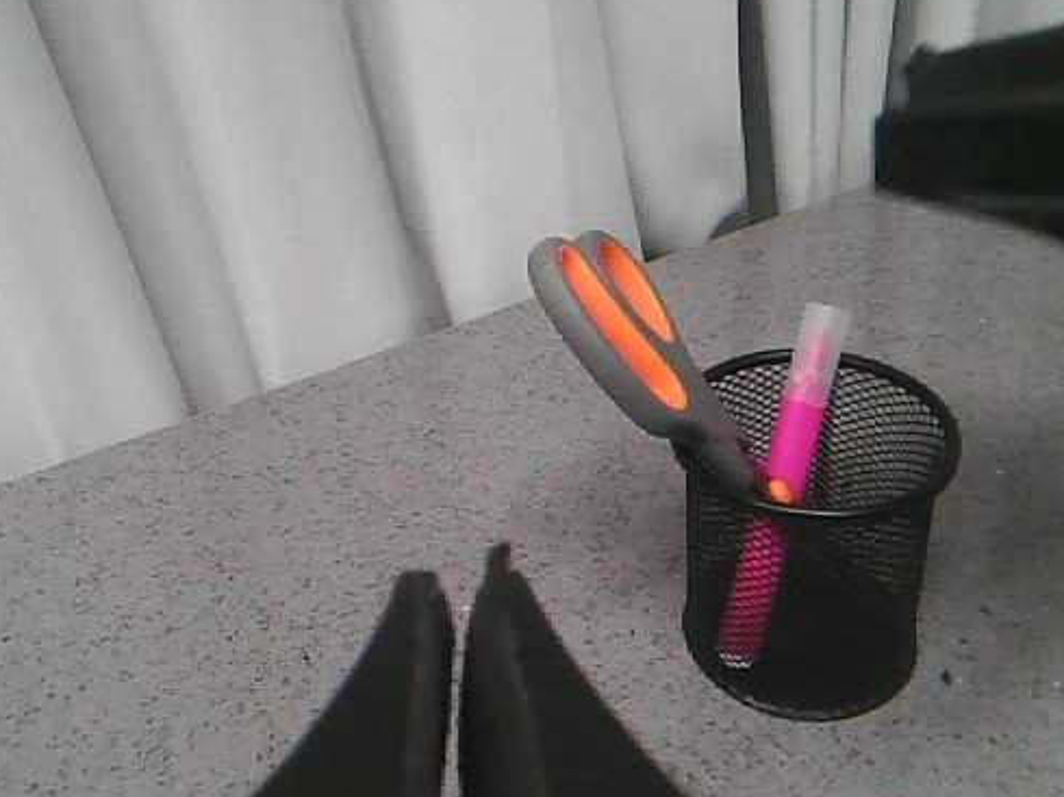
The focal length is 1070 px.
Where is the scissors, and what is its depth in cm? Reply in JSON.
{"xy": [596, 289], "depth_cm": 32.3}
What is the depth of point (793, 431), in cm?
36.3
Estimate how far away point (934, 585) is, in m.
0.41
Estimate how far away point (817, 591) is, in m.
0.33
